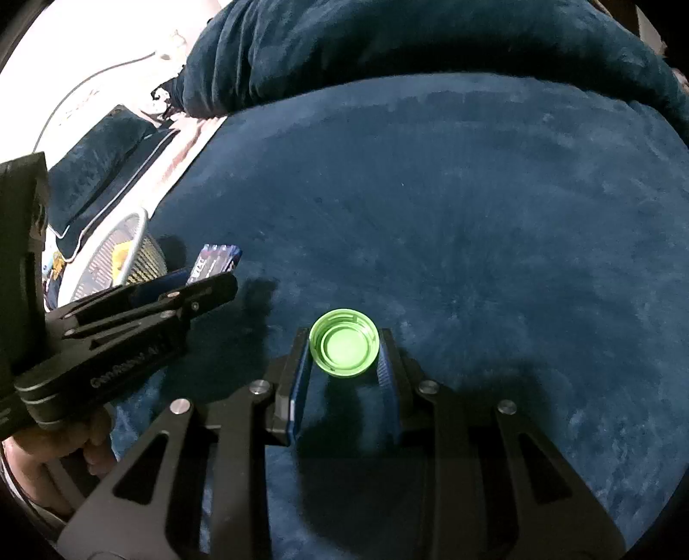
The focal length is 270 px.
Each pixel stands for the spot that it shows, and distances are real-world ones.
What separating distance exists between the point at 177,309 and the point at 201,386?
0.335ft

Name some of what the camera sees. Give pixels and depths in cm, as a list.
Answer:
- batteries [215, 261]: 17.0 cm
- basket [121, 254]: 25.2 cm
- cap [345, 343]: 12.2 cm

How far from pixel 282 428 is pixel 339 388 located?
0.085m

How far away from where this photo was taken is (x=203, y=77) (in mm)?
506

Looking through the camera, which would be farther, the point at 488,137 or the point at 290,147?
the point at 290,147

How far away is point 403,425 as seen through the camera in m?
0.067

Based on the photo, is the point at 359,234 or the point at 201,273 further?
the point at 359,234

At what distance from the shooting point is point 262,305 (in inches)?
8.06

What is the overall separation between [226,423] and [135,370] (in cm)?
5.0

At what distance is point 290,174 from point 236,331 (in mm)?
196

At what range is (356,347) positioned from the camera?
120mm

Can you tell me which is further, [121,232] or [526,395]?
[121,232]

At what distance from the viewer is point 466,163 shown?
0.210 meters

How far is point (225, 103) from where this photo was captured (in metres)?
0.585

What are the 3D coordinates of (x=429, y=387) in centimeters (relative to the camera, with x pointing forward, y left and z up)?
(7.8, -2.9, -3.7)

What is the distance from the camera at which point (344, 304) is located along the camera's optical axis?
7.04 inches

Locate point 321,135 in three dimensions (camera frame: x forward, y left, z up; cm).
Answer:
(33.0, 2.7, 19.3)

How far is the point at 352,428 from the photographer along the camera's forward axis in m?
0.130
